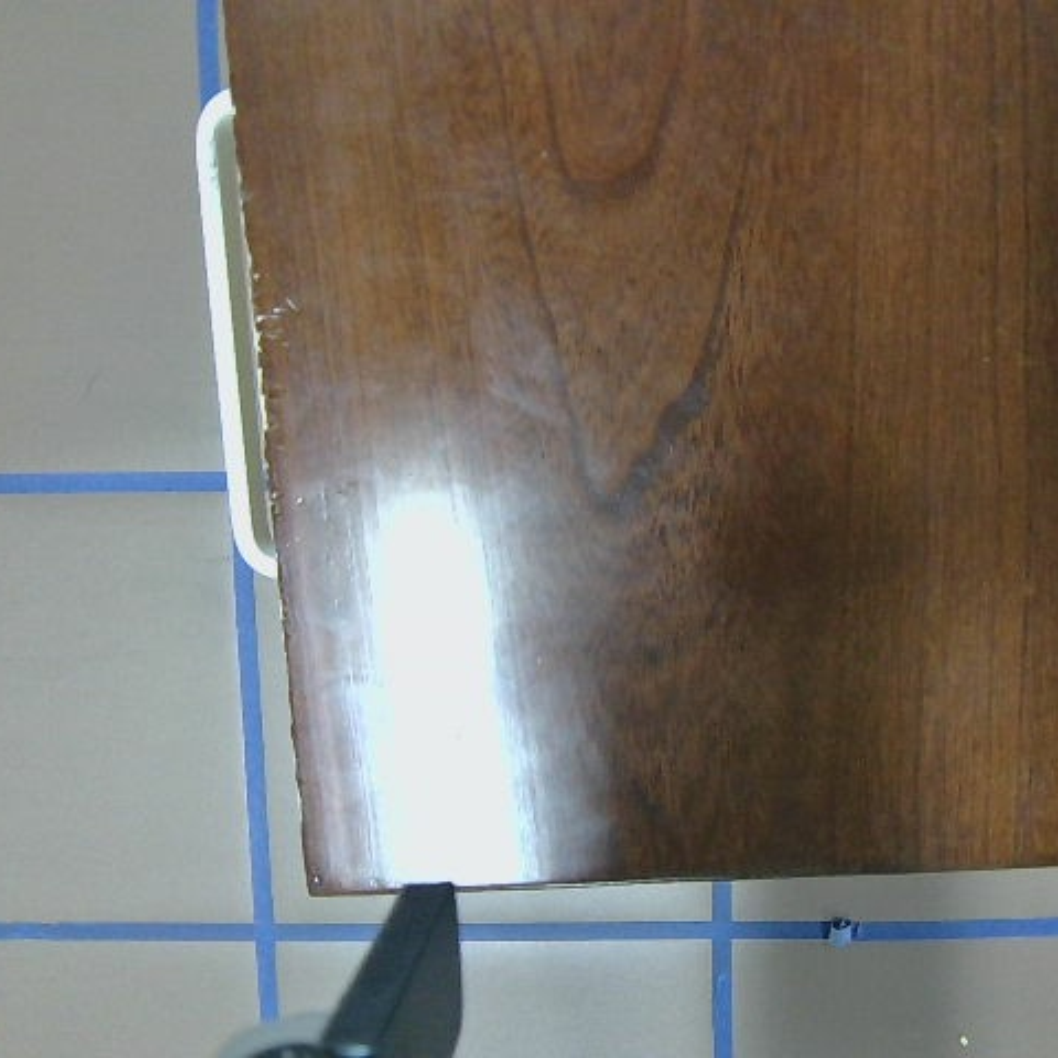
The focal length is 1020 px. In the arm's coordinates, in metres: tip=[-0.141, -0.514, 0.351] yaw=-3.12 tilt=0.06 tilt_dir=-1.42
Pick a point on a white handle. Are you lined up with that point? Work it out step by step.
White handle: pixel (228, 298)
Spot straight below the gripper: (732, 695)
Gap right in the picture ≈ -0.183 m
Gap up in the picture ≈ 0.136 m
Picture right, in the arm's axes = (cos(yaw), sin(yaw)) = (cos(-3.12), sin(-3.12)) = (-1.000, -0.022)
Picture up, in the arm's axes = (-sin(yaw), cos(yaw)) = (0.022, -1.000)
Move = gap right × picture right + gap up × picture up = -0.183 × (-1.000, -0.022) + 0.136 × (0.022, -1.000) = (0.186, -0.132) m
New position = tip + move = (-0.141, -0.514) + (0.186, -0.132) = (0.045, -0.646) m
Length of the move = √(0.186² + (-0.132)²) = 0.228 m
Lined up (within 0.02 m)? 0.228 ≥ 0.02, so no
